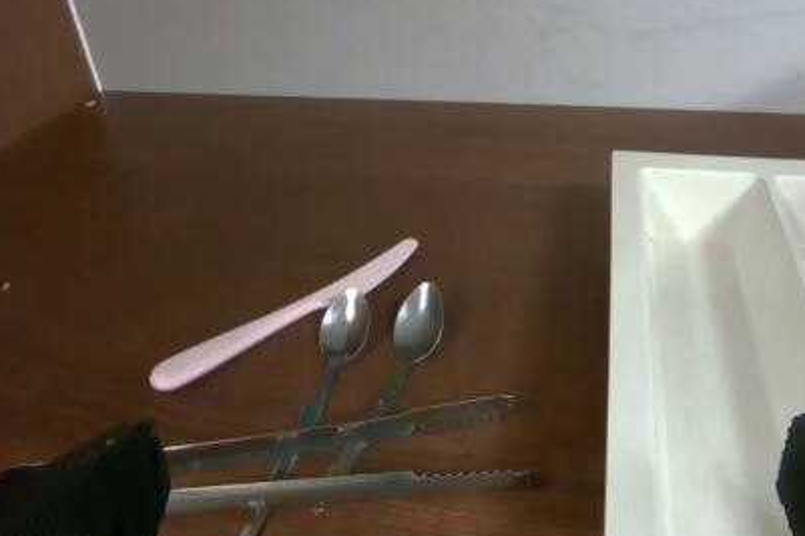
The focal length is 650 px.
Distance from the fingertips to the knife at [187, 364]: 30 cm.
